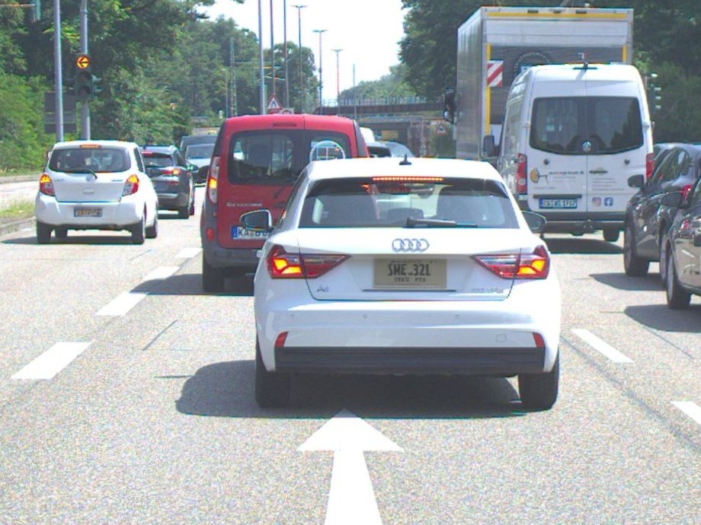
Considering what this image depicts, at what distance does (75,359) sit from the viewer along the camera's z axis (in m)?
17.7

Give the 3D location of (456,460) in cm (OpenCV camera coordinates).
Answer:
(50, 93, 1235)

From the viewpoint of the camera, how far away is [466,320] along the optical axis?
46.0ft

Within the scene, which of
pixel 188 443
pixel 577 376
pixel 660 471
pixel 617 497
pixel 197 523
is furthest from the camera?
pixel 577 376

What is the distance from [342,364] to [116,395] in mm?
1841

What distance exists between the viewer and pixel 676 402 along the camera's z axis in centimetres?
1526

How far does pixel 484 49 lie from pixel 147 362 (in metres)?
27.4

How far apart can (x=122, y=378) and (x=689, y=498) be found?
605 cm

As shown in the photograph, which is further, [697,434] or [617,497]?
[697,434]

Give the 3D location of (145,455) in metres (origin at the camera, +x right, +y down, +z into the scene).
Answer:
(-0.98, 0.91, 12.47)

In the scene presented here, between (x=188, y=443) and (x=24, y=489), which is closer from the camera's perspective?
(x=24, y=489)

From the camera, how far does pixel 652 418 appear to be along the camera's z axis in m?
14.4

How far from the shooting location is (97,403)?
14.7 m

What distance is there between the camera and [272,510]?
10.8 metres

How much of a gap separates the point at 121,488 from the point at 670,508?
7.74ft

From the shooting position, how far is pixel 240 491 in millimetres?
11359

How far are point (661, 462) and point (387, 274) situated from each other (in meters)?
2.34

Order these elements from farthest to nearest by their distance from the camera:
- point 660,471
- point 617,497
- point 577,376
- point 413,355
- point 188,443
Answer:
1. point 577,376
2. point 413,355
3. point 188,443
4. point 660,471
5. point 617,497

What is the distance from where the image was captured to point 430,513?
415 inches

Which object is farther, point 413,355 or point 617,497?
point 413,355

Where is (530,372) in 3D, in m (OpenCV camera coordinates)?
(0.98, 0.59, 14.17)

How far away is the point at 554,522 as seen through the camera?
10.4 metres

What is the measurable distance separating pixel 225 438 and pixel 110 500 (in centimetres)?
240
